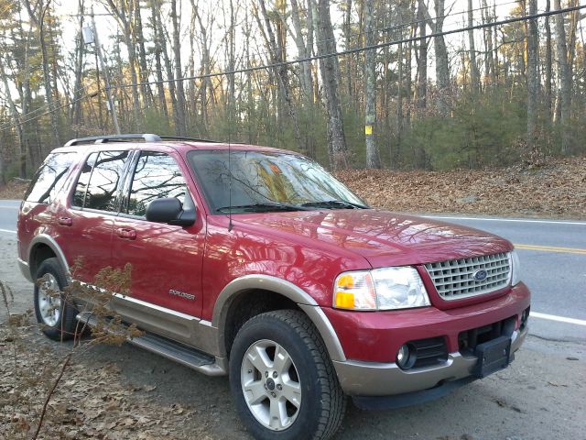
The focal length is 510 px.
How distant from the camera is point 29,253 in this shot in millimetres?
5422

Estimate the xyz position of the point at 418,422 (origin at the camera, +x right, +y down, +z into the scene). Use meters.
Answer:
(0.82, 1.32, 3.35)

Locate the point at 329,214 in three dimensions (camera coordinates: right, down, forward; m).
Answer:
(0.26, -0.04, 3.74)

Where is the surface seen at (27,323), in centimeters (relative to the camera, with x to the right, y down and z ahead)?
(-155, 60, 299)

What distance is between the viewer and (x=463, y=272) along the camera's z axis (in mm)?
2994

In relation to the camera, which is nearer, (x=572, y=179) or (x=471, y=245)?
(x=471, y=245)

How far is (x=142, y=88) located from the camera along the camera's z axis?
4275 centimetres

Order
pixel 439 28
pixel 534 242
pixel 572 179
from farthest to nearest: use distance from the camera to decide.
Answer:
pixel 439 28, pixel 572 179, pixel 534 242

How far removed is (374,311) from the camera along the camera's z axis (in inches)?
108

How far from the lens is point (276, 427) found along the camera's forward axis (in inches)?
119

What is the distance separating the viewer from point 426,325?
107 inches

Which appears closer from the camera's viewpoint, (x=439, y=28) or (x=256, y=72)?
(x=439, y=28)

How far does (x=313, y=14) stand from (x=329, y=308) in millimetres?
20799

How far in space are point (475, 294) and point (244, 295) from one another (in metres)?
1.43

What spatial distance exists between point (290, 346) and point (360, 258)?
64 centimetres

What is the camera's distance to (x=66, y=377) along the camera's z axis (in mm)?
4109

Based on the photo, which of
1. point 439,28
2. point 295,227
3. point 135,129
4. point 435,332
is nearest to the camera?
point 435,332

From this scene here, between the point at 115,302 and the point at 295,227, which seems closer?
the point at 295,227

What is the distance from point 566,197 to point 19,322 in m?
14.4

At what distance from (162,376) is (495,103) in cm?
1808

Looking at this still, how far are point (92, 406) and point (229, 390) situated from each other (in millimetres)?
968

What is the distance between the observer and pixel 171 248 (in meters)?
3.69

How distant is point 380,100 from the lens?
38.7m
